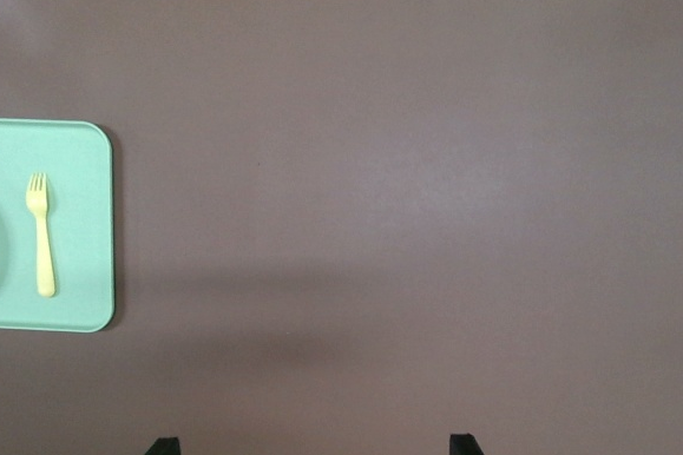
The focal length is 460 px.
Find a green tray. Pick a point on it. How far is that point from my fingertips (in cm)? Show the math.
Where the fingertips would meet: at (316, 442), depth ≈ 16.4 cm
Green tray: at (6, 150), depth ≈ 57.0 cm
Forward = object depth − fingertip depth = 57.0 − 16.4 = 40.6 cm
Right of the fingertips ≈ -41.7 cm
Down from the fingertips ≈ -21.9 cm
Straight-line distance = √(forward² + right² + down²) = √(40.6² + (-41.7)² + (-21.9)²) = 62.2 cm
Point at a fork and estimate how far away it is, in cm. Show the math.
Location: (38, 185)
Edges: (35, 173), (44, 295)
Apparent span = √((44 − 35)² + (295 − 173)²) = 122 px
True span ≈ 15.6 cm
Distance from the camera = focal length × true span / apparent span = 460 × 15.6 / 122 = 58.8 cm
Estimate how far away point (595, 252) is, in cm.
56.0
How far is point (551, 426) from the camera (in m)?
0.59
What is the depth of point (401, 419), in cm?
59.5
